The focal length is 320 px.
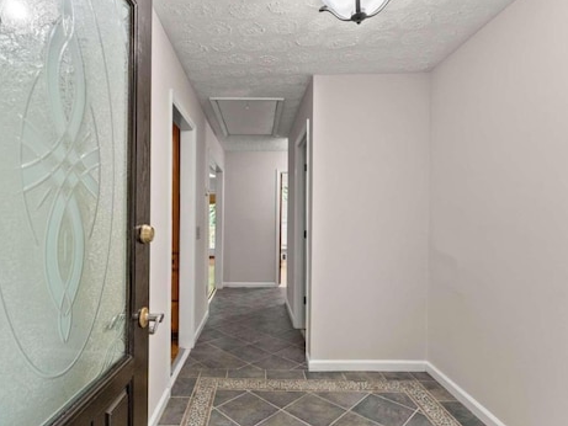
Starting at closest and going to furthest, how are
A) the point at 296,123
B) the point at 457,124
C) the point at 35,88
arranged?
the point at 35,88 < the point at 457,124 < the point at 296,123

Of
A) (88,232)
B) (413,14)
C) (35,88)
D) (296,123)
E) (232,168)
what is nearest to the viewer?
(35,88)

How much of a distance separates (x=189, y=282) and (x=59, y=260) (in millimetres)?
2292

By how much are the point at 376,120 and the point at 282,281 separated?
4.49 meters

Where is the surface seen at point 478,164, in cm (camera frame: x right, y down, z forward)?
(121, -30, 222)

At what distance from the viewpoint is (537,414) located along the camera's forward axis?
1.72 meters

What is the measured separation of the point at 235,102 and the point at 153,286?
215cm

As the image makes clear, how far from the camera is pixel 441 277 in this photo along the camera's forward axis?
2575mm

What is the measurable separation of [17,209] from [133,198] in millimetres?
395

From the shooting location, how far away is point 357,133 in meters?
2.78

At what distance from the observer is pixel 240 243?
5836mm

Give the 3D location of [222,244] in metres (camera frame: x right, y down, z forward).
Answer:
(-1.13, 0.57, 5.68)

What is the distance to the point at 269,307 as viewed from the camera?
15.0 feet

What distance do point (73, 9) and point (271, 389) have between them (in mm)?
2404

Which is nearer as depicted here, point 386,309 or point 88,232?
point 88,232

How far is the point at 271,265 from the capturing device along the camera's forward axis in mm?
5899

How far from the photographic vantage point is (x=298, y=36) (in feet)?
7.13

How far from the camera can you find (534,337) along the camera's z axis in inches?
69.5

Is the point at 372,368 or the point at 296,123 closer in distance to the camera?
the point at 372,368

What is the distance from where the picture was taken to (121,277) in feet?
3.10

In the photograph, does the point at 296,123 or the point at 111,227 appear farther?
the point at 296,123

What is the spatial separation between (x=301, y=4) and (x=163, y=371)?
237 cm

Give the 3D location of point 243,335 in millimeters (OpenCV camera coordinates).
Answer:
(-455, 1330, 3417)
